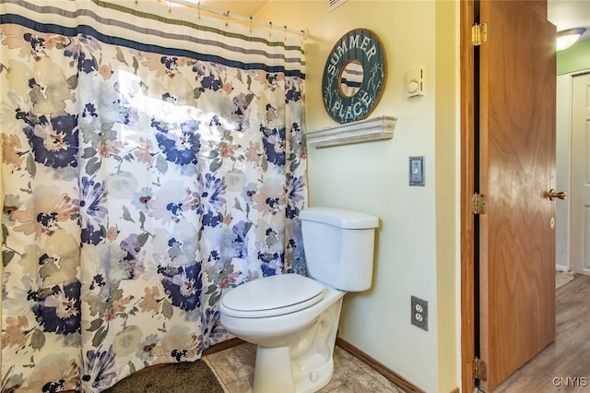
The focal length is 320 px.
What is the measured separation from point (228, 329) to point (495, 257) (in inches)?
47.9

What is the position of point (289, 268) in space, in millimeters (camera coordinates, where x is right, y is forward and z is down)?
(-37, 1966, 451)

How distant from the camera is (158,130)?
1.57 metres

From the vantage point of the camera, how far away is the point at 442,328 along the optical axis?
1.33 meters

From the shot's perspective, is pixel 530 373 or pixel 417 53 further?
pixel 530 373

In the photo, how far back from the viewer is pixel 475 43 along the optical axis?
1.36 metres

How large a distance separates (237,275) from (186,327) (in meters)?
0.37

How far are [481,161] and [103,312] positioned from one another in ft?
5.99

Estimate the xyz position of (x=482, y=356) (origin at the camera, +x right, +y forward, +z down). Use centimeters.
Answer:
(84, 141, 72)

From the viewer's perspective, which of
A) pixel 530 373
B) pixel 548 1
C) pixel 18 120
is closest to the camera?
pixel 18 120

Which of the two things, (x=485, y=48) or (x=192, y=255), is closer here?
(x=485, y=48)

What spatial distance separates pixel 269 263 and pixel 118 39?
1375mm

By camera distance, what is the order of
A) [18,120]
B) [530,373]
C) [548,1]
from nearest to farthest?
[18,120] < [530,373] < [548,1]

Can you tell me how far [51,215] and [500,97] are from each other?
204 centimetres

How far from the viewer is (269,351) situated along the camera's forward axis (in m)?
1.40

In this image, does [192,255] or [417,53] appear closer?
[417,53]

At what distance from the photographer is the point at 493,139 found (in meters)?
1.38

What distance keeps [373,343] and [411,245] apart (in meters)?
0.59

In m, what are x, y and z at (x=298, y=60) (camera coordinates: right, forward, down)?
(0.02, 1.94, -0.84)

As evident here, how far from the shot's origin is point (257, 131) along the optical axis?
1.82m

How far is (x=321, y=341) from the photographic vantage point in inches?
63.2

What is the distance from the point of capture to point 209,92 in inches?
66.4

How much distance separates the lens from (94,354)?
142 cm
